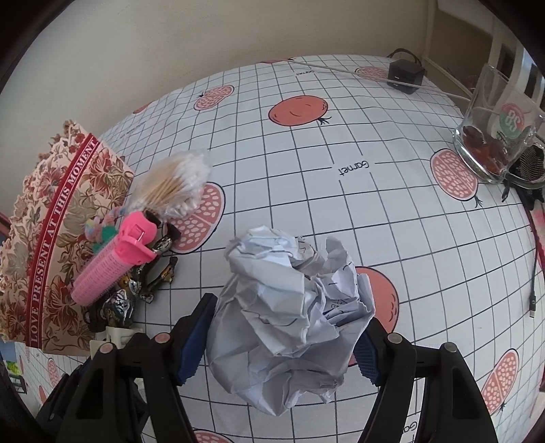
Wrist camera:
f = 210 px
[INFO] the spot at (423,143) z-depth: 164mm.
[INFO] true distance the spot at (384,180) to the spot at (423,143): 85mm.
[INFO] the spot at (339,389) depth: 106mm.
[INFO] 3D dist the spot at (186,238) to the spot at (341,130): 180mm.
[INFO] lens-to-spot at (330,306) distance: 80mm.
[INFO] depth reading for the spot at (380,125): 180mm.
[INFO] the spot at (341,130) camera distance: 183mm.
